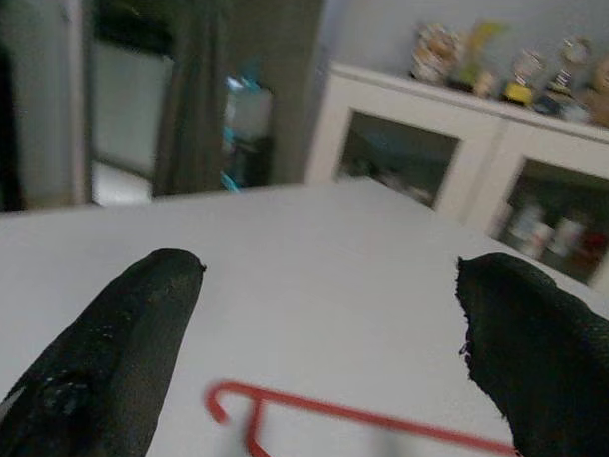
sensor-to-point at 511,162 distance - 83.9cm.
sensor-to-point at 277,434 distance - 22.7cm.
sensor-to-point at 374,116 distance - 87.8cm.
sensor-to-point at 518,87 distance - 101.6cm.
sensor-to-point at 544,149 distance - 81.9cm.
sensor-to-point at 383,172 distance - 92.0cm.
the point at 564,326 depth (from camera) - 6.9cm.
